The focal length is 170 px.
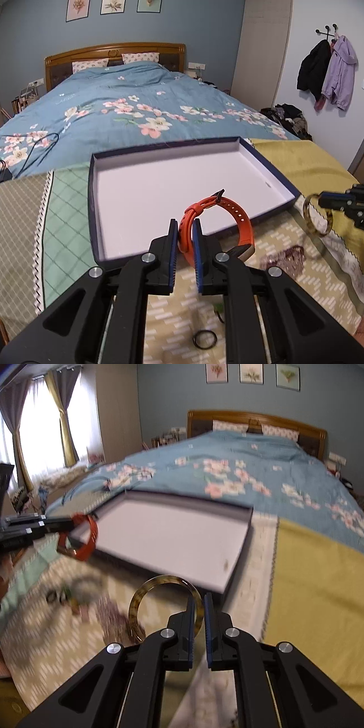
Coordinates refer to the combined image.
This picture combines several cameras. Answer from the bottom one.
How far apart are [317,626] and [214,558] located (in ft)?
0.54

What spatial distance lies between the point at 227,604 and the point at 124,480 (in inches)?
34.22

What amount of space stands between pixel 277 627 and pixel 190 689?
0.11 m

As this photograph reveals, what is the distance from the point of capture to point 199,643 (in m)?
0.15

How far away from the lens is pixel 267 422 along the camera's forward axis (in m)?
1.46

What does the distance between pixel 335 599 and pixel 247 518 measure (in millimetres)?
200

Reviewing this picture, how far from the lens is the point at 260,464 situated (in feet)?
2.86

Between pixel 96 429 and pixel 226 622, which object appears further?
pixel 96 429

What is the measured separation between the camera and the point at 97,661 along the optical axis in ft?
0.17

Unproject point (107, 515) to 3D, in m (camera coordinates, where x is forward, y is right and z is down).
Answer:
(0.353, -0.164, -0.068)

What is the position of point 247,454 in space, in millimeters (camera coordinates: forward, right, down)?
(1050, 454, -673)

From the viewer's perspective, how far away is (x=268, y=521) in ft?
0.93

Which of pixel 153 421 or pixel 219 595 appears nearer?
pixel 219 595

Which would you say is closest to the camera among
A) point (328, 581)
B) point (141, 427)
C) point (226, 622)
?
point (226, 622)

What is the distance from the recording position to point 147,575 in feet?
0.67

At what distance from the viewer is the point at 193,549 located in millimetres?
251

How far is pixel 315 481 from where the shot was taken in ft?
2.47

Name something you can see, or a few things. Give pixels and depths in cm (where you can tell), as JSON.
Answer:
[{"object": "watch", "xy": [92, 537], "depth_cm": 18.8}, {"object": "box", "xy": [169, 537], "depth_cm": 27.4}, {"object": "yellow cloth", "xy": [337, 602], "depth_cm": 14.8}, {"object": "tortoiseshell bangle", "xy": [141, 596]}]
